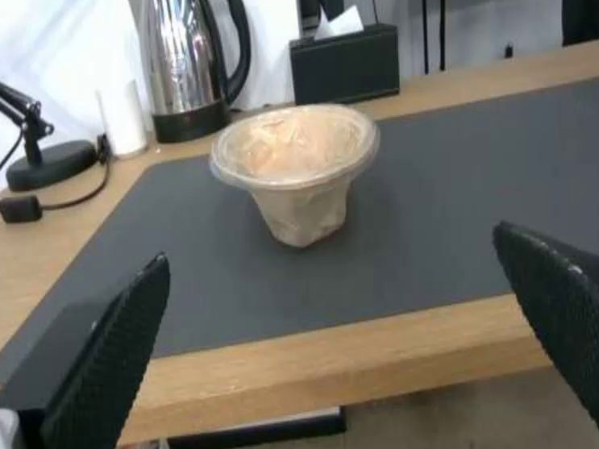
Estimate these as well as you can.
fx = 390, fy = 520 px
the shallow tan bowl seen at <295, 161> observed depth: 433 millimetres.
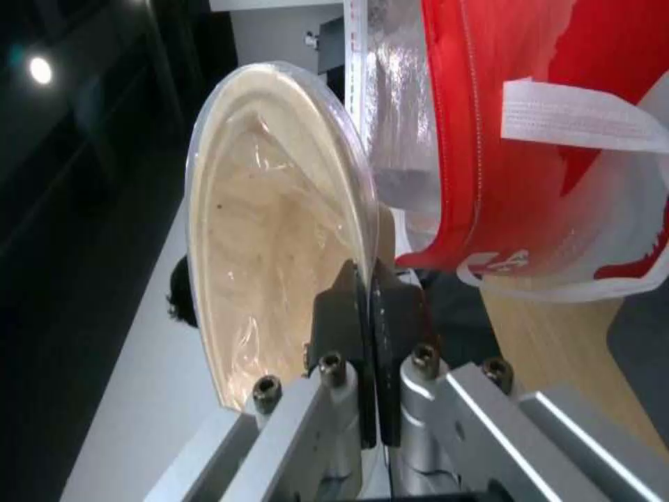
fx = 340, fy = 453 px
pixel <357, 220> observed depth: 133 millimetres.
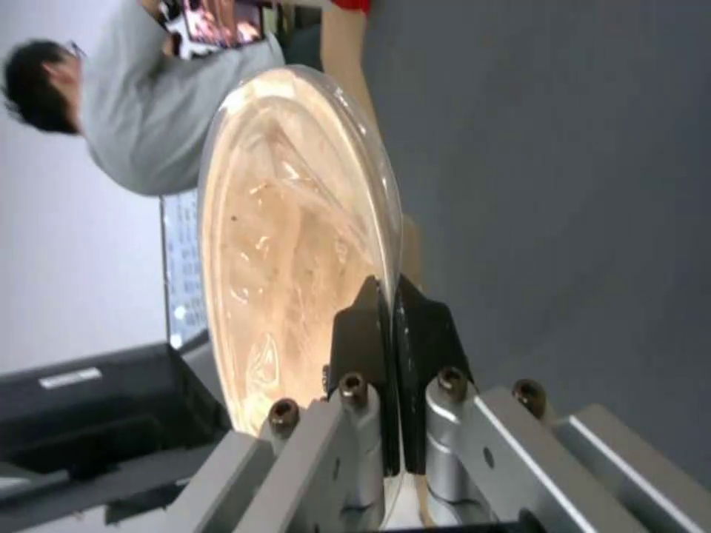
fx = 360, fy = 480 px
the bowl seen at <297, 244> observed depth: 187 millimetres.
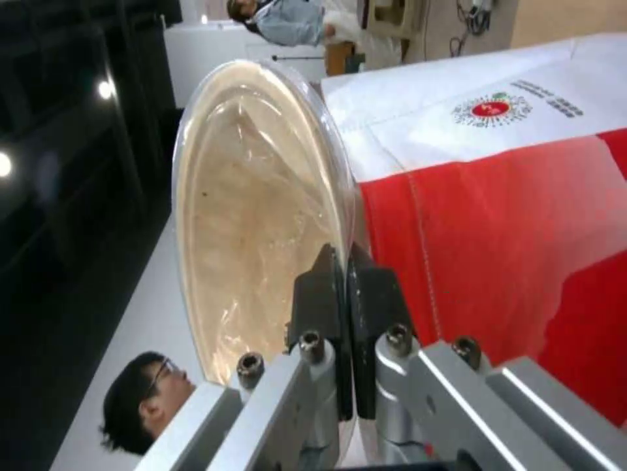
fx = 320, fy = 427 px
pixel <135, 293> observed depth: 3817 millimetres.
